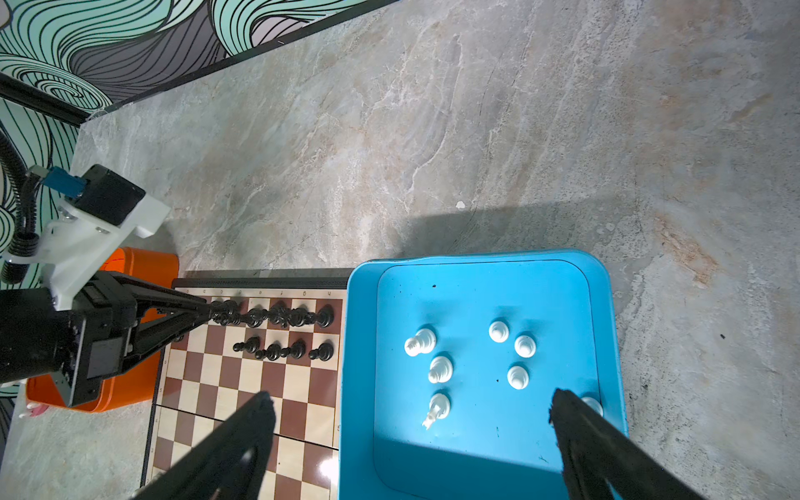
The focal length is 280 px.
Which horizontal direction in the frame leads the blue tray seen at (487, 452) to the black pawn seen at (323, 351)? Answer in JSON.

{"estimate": "left"}

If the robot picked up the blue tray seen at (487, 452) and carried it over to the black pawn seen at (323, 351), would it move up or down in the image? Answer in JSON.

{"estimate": "up"}

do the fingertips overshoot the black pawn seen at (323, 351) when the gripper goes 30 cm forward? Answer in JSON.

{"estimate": true}

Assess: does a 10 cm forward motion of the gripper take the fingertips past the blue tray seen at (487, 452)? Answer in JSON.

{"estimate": true}

